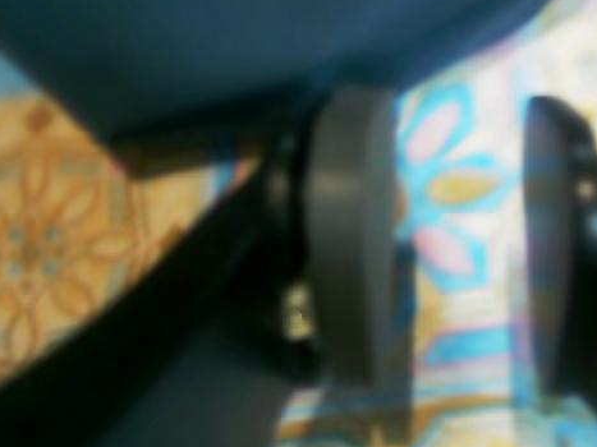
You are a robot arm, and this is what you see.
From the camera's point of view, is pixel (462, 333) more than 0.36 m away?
nope
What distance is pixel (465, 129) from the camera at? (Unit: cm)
about 17.5 cm
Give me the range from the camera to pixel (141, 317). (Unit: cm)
about 7.8 cm
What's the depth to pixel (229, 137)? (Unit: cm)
about 18.4 cm
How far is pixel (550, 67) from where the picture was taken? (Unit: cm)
about 17.4 cm
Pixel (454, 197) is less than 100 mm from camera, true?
nope
